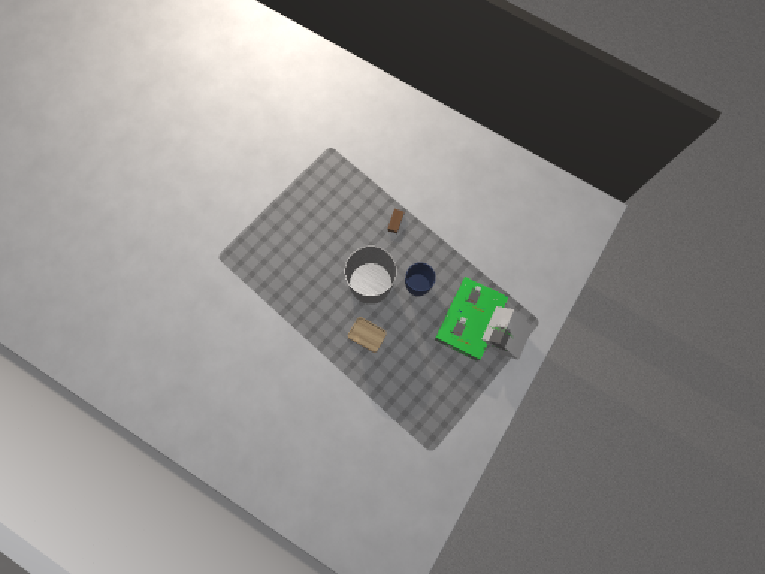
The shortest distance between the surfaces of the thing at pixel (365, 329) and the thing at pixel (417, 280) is 91 millimetres.
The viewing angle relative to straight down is 14°.
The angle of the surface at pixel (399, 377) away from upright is 90°.
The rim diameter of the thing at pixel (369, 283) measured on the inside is 96 millimetres.
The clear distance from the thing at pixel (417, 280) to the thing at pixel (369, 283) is 20 millimetres.
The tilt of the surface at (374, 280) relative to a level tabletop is 0°.
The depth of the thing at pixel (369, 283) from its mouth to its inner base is 92 millimetres.
